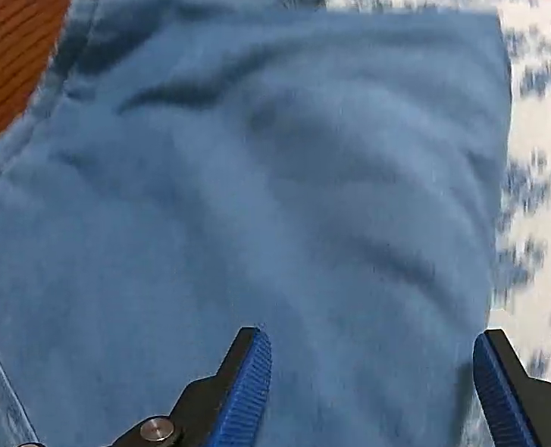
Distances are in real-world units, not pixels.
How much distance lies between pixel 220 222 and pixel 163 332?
0.142 feet

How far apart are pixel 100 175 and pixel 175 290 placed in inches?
2.99

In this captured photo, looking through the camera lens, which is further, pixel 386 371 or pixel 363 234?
pixel 363 234

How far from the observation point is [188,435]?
80 mm

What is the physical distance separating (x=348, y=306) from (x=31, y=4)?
2.902 feet

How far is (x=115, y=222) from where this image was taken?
0.184 m

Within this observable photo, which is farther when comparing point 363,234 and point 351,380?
point 363,234

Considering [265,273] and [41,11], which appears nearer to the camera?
[265,273]

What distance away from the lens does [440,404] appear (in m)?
0.111

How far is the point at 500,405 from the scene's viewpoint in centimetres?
8.5

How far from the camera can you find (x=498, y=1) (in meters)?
0.297

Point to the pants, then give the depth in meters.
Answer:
(255, 190), 0.172 meters

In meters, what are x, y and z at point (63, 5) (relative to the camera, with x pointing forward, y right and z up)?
(0.792, -0.428, 0.404)

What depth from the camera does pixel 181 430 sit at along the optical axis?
0.258 feet

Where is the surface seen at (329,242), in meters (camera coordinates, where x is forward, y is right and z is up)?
(0.149, 0.017, -0.006)

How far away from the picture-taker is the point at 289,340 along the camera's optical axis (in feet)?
0.433

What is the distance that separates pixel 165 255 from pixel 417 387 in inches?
3.80

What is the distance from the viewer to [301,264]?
147 mm
